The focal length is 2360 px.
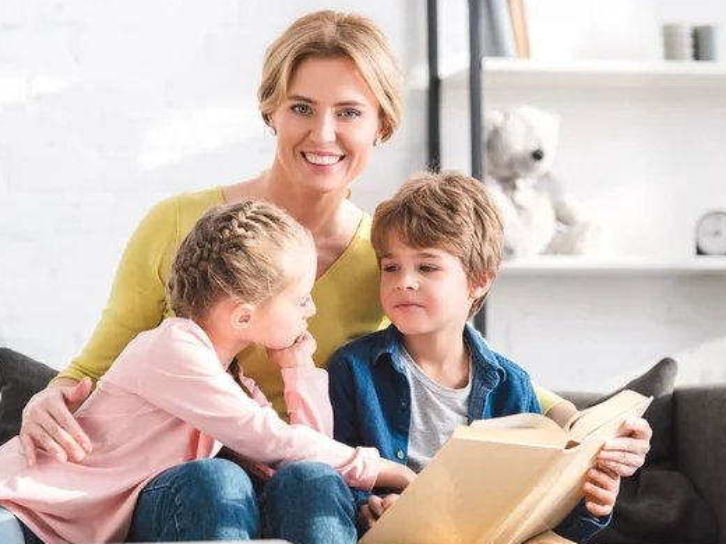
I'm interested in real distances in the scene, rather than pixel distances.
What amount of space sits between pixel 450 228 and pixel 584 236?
2.18 meters

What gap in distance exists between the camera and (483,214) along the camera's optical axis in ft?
12.0

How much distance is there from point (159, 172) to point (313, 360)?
1919 millimetres

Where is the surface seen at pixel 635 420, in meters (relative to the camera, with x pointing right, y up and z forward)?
(0.36, -0.20, 3.15)

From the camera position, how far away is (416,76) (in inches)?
228

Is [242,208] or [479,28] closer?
[242,208]

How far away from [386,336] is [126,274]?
420mm

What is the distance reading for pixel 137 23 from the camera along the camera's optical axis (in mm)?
5523

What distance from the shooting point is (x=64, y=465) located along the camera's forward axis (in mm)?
3027

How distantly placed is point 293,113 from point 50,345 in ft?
6.29

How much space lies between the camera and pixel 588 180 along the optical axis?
600 cm

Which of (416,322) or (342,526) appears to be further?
(416,322)

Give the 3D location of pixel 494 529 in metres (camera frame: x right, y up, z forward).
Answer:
(0.16, -0.32, 2.91)

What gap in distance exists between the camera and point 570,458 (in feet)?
9.16

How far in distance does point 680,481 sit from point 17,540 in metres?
1.66

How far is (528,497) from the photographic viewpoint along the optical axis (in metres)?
2.81

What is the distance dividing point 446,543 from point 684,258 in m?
2.87

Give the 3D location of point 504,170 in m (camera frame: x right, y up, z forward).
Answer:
(0.33, 0.24, 5.57)

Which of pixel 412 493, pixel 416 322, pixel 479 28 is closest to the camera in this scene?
pixel 412 493

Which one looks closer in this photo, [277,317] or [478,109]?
[277,317]

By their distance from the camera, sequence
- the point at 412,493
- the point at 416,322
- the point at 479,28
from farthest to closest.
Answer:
1. the point at 479,28
2. the point at 416,322
3. the point at 412,493

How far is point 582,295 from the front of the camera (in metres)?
6.01

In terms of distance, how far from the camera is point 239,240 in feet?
10.3
